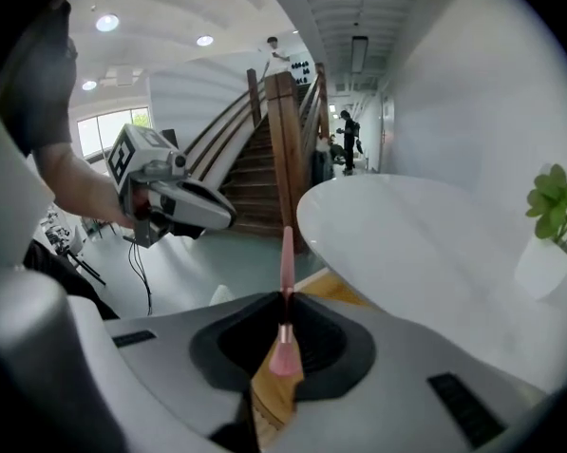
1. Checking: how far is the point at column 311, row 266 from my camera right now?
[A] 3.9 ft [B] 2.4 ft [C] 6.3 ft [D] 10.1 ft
[A]
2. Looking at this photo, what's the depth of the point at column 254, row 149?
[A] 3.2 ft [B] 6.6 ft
[B]
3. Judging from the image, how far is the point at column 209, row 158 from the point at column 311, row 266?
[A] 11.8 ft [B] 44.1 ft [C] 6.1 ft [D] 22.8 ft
[C]
